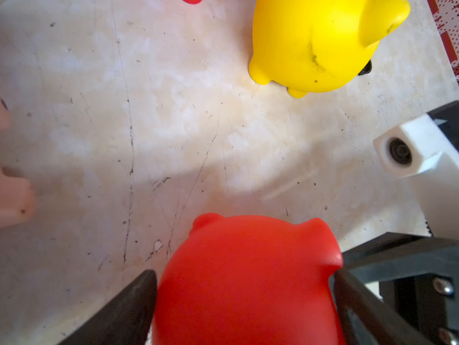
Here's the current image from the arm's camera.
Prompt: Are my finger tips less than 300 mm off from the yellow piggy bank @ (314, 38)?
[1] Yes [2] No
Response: 1

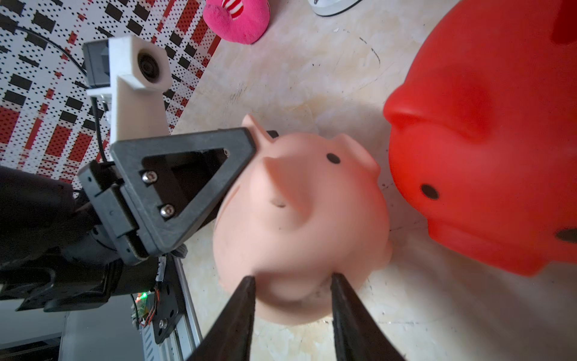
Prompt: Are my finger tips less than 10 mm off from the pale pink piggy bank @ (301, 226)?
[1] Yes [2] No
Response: 2

